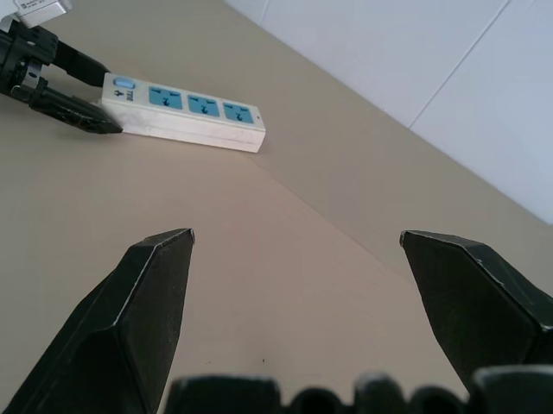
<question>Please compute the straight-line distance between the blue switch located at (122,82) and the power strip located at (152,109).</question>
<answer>1.8 inches</answer>
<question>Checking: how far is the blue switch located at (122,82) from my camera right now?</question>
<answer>13.7 inches</answer>
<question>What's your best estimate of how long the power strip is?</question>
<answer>6.9 inches</answer>
